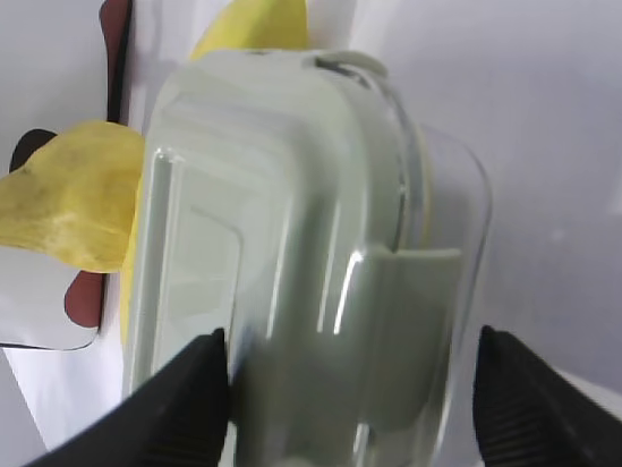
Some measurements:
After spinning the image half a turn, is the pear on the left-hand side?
no

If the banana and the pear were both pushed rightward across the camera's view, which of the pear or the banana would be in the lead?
the banana

